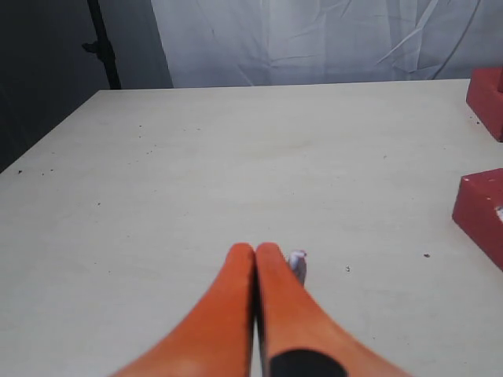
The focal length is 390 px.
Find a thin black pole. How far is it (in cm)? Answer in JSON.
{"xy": [103, 43], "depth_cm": 71.3}
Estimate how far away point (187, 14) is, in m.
0.69
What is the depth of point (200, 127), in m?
0.56
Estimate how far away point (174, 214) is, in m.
0.40
